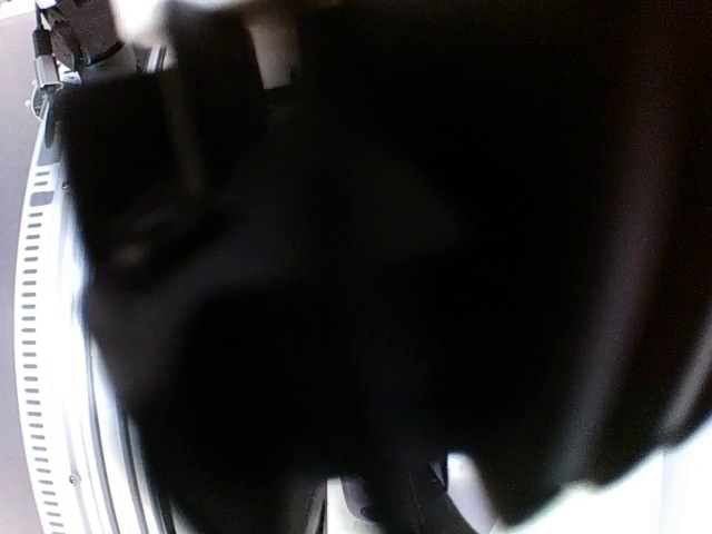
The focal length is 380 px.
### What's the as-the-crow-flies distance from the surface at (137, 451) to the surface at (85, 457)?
Approx. 5.5 cm.

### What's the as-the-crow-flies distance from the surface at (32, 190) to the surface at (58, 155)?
Approx. 4.5 cm.

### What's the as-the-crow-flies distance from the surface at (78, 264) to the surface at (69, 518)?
Approx. 24.4 cm.

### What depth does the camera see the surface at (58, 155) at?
Approx. 29.2 cm.

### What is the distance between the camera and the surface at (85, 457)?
Approx. 24.7 cm.

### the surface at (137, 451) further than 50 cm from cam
Nope.

